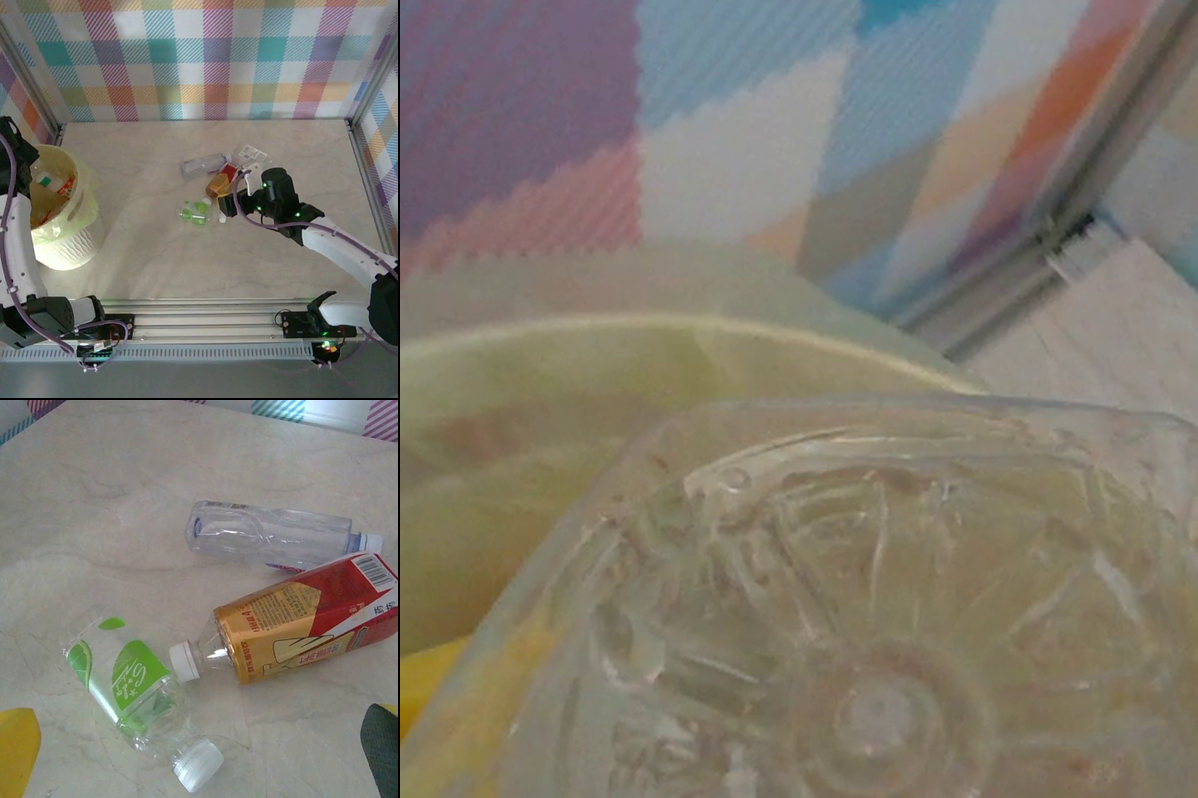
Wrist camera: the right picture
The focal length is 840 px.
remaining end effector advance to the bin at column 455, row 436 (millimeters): 79
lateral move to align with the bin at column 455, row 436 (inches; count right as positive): -3.4
